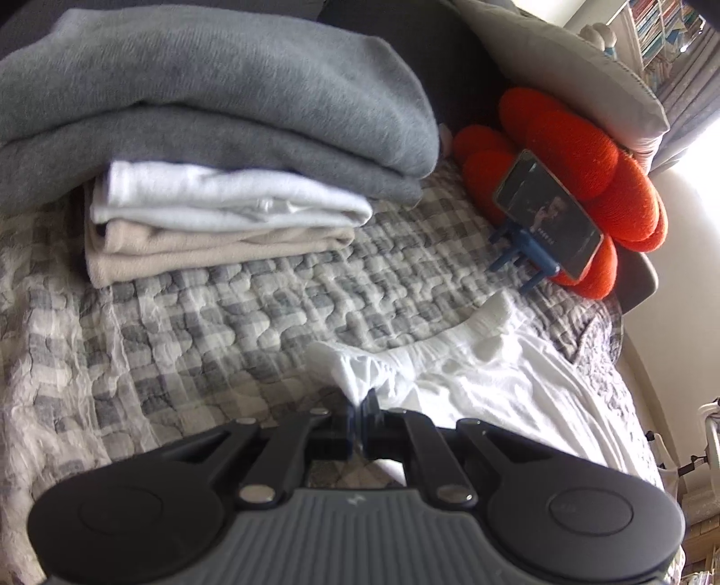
Between the grey sweater located at <216, 104> and the orange cushion located at <581, 153>, the one more in the foreground is the grey sweater.
The camera sees the phone located at <549, 221> at a depth of 0.326 m.
Along the camera's viewing axis, the checked quilt located at <203, 324> is 0.180 m out.
The z-distance from the camera to the white trousers located at <486, 383> is 0.225 m.
By my estimate, pixel <579, 177> is 0.339 m from the camera.
Pixel <632, 238> lies at roughly 0.357 m from the camera.
The z-distance from the camera to pixel <269, 469> is 0.067 m.
Relative to the camera, pixel <347, 445> sits at a depth of 0.093 m.
